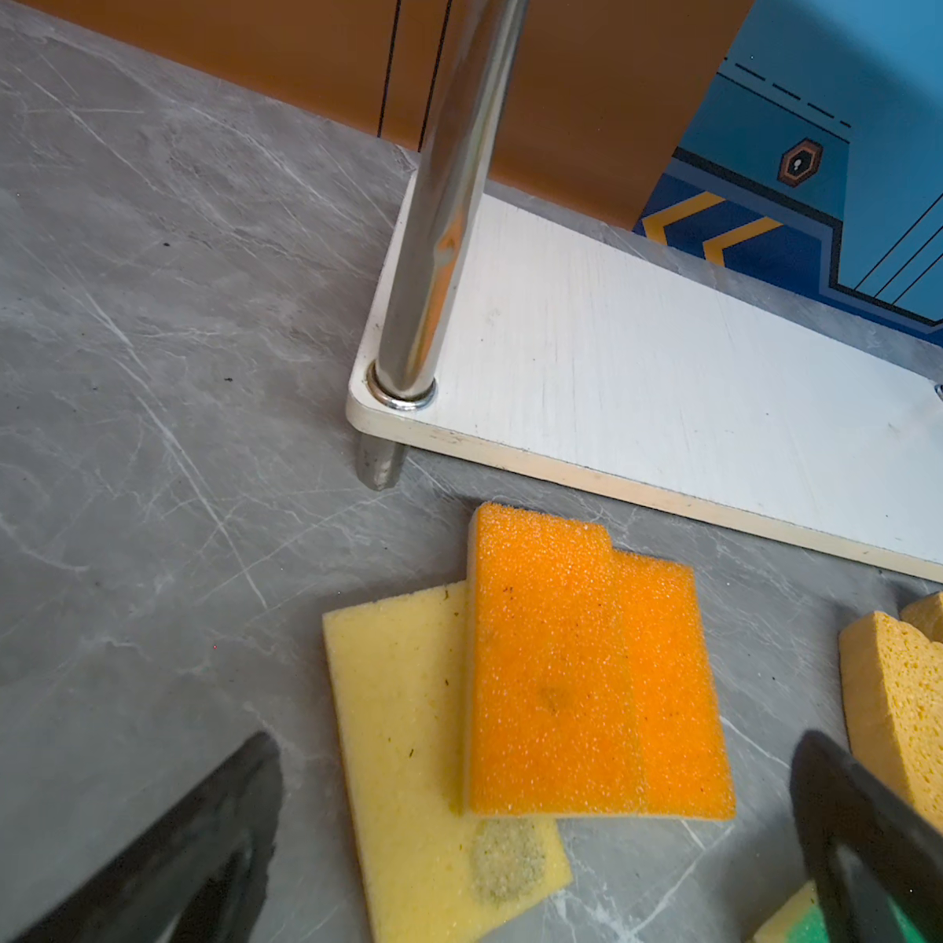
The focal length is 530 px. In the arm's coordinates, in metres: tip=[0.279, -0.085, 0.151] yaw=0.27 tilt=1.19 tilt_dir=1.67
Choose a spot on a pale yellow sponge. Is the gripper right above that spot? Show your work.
Pale yellow sponge: pixel (456, 872)
Where the gripper would land: (396, 848)
Error right in the picture ≈ 0.021 m
Error up in the picture ≈ -0.006 m
Picture right, in the arm's axes = (cos(yaw), sin(yaw)) = (cos(0.27), sin(0.27)) = (0.964, 0.267)
Picture up, in the arm's axes = (-sin(yaw), cos(yaw)) = (-0.267, 0.964)
Move = error right × picture right + error up × picture up = 0.021 × (0.964, 0.267) + (-0.006) × (-0.267, 0.964) = (0.022, 0.000) m
Target = tip + move = (0.279, -0.085) + (0.022, 0.000) = (0.301, -0.085) m
Distance to move = √(0.022² + 0.000²) = 0.022 m
Lined up (within 0.02 m)? 0.022 ≥ 0.02, so no
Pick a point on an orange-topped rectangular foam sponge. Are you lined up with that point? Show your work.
Orange-topped rectangular foam sponge: pixel (686, 768)
Where the gripper would land: (396, 848)
Error right in the picture ≈ 0.123 m
Error up in the picture ≈ 0.030 m
Picture right, in the arm's axes = (cos(yaw), sin(yaw)) = (cos(0.27), sin(0.27)) = (0.964, 0.267)
Picture up, in the arm's axes = (-sin(yaw), cos(yaw)) = (-0.267, 0.964)
Move = error right × picture right + error up × picture up = 0.123 × (0.964, 0.267) + 0.030 × (-0.267, 0.964) = (0.111, 0.062) m
Target = tip + move = (0.279, -0.085) + (0.111, 0.062) = (0.390, -0.023) m
Distance to move = √(0.111² + 0.062²) = 0.127 m
Lined up (within 0.02 m)? 0.127 ≥ 0.02, so no
